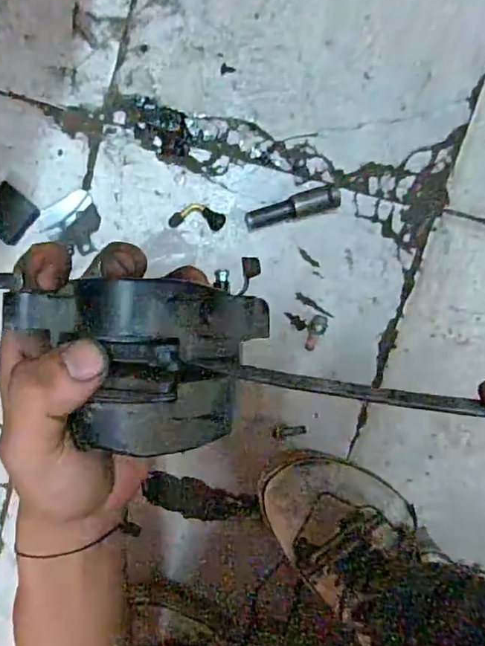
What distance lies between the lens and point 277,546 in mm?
461

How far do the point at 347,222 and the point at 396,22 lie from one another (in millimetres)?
168

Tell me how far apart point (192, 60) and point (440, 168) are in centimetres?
23.5

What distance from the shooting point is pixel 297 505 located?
46.1 centimetres

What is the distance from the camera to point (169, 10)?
1.489ft

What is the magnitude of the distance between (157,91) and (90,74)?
62 millimetres

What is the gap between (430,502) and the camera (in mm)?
510

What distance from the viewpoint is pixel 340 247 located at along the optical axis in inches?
18.94

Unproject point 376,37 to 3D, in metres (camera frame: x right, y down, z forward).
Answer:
(0.108, -0.240, 0.475)

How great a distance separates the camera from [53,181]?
0.452 meters

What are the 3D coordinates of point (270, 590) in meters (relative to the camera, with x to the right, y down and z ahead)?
(0.022, 0.241, 0.451)

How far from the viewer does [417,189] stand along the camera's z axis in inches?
19.03

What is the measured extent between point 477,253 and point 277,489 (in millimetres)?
276

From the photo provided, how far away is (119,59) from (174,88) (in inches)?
2.17

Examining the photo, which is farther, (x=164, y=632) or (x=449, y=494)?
(x=449, y=494)

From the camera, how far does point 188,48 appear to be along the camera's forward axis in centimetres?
45.6

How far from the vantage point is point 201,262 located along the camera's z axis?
18.63 inches

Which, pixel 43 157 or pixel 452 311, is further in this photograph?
pixel 452 311

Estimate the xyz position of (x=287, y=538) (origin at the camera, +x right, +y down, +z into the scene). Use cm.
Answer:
(3.7, 19.5, 45.7)

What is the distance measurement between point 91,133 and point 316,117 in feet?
0.652
